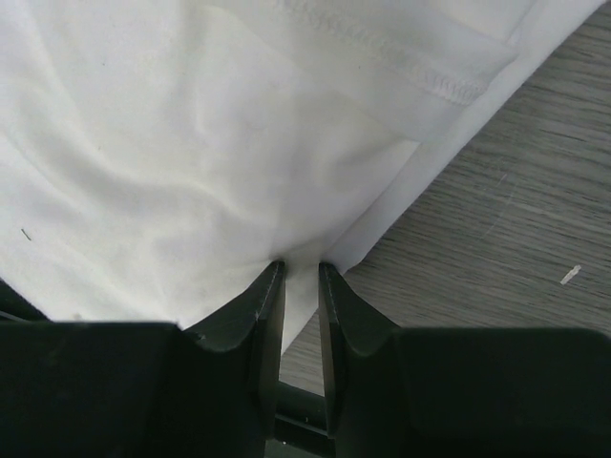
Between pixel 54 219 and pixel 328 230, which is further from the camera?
pixel 54 219

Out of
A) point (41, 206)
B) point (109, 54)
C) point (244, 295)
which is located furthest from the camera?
point (41, 206)

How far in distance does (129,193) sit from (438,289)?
0.420ft

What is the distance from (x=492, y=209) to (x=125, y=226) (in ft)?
0.47

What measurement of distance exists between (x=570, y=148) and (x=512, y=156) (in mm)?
17

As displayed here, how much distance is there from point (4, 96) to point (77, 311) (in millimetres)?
100

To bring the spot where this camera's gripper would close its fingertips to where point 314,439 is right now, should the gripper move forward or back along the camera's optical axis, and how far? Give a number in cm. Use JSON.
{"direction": "forward", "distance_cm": 4.8}

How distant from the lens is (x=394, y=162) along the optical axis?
0.13 meters

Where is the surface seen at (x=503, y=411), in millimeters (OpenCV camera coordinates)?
(16, 15, 30)

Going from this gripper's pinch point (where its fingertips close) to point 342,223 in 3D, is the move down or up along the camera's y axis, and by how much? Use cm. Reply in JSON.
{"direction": "up", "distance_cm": 2.0}

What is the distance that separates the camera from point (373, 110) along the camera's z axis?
4.76 inches

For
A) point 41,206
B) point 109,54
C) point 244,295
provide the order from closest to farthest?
point 244,295 → point 109,54 → point 41,206

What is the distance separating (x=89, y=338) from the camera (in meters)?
0.03

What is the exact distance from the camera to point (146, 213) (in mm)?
151

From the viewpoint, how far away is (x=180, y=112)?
0.13 m

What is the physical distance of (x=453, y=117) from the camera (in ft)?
0.40

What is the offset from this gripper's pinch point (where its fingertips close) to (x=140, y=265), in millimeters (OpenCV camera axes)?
(-69, -2, 12)

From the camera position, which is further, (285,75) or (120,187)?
(120,187)

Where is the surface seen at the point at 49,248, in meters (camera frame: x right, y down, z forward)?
(-0.118, 0.009, 0.169)

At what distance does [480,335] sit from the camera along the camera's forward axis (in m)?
0.04

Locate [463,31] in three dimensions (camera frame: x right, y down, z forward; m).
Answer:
(0.046, -0.059, 0.110)

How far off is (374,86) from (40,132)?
0.13m

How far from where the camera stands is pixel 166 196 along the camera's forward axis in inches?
5.73

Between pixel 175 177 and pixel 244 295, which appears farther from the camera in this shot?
pixel 175 177

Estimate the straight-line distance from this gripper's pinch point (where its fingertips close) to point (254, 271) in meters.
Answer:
0.02

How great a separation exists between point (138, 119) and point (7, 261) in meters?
0.11

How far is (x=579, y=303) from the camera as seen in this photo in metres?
0.14
